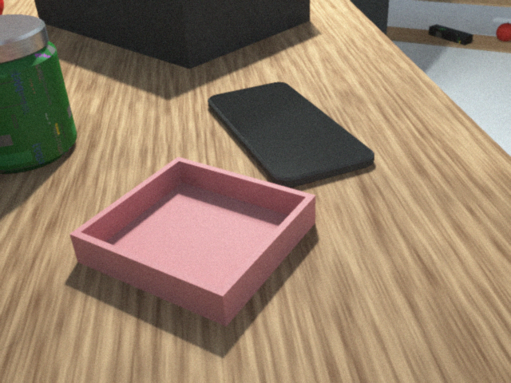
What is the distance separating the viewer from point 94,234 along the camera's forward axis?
32.7 cm

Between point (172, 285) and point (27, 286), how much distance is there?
0.286 ft

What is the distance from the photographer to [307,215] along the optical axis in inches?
13.11

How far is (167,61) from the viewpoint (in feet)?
1.971

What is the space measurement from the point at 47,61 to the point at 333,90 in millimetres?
247

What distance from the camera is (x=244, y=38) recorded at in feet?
2.050

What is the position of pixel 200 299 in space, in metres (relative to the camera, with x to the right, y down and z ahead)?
(-0.027, 0.053, 0.279)

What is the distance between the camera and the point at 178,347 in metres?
0.269

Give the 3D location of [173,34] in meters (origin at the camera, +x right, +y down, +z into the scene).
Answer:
(-0.083, -0.159, 0.574)

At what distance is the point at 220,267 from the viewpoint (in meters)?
0.311

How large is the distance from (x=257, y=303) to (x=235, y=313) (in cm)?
1.4

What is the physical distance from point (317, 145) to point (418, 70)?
0.193m

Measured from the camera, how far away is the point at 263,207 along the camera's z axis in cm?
35.8

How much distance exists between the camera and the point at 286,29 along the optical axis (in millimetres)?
672

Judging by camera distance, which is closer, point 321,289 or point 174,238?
point 321,289

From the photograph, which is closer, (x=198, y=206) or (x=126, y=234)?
(x=126, y=234)

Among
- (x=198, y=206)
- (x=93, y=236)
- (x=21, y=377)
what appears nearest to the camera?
(x=21, y=377)

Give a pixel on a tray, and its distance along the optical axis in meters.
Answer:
(196, 236), 0.336 meters
